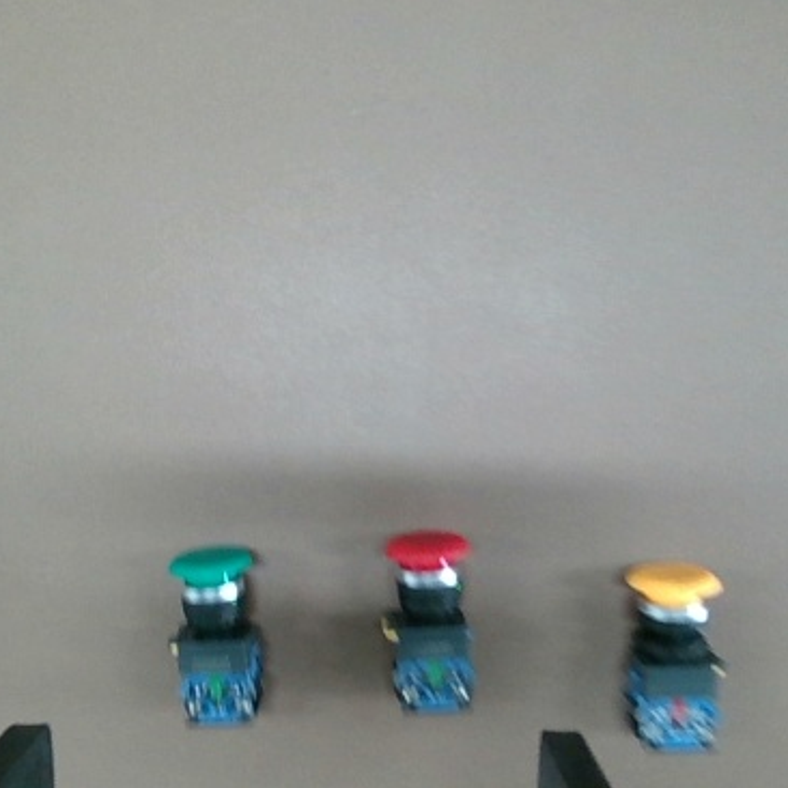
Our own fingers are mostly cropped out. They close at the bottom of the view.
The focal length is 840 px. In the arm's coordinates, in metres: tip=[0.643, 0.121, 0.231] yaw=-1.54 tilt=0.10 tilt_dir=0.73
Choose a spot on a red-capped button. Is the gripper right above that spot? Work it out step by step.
Red-capped button: at (418, 552)
Going straight down, the gripper lands at: (363, 553)
Offset right in the image ≈ 0.025 m
Offset up in the image ≈ 0.005 m
Image right, in the arm's axes = (cos(yaw), sin(yaw)) = (cos(-1.54), sin(-1.54)) = (0.031, -1.000)
Image up, in the arm's axes = (-sin(yaw), cos(yaw)) = (1.000, 0.031)
Move = offset right × image right + offset up × image up = 0.025 × (0.031, -1.000) + 0.005 × (1.000, 0.031) = (0.006, -0.025) m
Target = tip + move = (0.643, 0.121) + (0.006, -0.025) = (0.649, 0.096) m
Distance to move = √(0.006² + (-0.025)²) = 0.026 m
Lined up (within 0.02 m)? 0.026 ≥ 0.02, so no
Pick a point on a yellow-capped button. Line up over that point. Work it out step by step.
Yellow-capped button: at (670, 584)
Going straight down, the gripper lands at: (363, 553)
Offset right in the image ≈ 0.138 m
Offset up in the image ≈ -0.010 m
Image right, in the arm's axes = (cos(yaw), sin(yaw)) = (cos(-1.54), sin(-1.54)) = (0.031, -1.000)
Image up, in the arm's axes = (-sin(yaw), cos(yaw)) = (1.000, 0.031)
Move = offset right × image right + offset up × image up = 0.138 × (0.031, -1.000) + (-0.010) × (1.000, 0.031) = (-0.006, -0.138) m
Target = tip + move = (0.643, 0.121) + (-0.006, -0.138) = (0.637, -0.017) m
Distance to move = √((-0.006)² + (-0.138)²) = 0.138 m
Lined up before the move (within 0.02 m)? 0.138 ≥ 0.02, so no
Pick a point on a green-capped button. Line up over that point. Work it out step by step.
Green-capped button: at (212, 565)
Going straight down, the gripper lands at: (363, 553)
Offset right in the image ≈ -0.068 m
Offset up in the image ≈ -0.001 m
Image right, in the arm's axes = (cos(yaw), sin(yaw)) = (cos(-1.54), sin(-1.54)) = (0.031, -1.000)
Image up, in the arm's axes = (-sin(yaw), cos(yaw)) = (1.000, 0.031)
Move = offset right × image right + offset up × image up = -0.068 × (0.031, -1.000) + (-0.001) × (1.000, 0.031) = (-0.003, 0.068) m
Target = tip + move = (0.643, 0.121) + (-0.003, 0.068) = (0.640, 0.189) m
Distance to move = √((-0.003)² + 0.068²) = 0.068 m
Lined up before the move (within 0.02 m)? 0.068 ≥ 0.02, so no
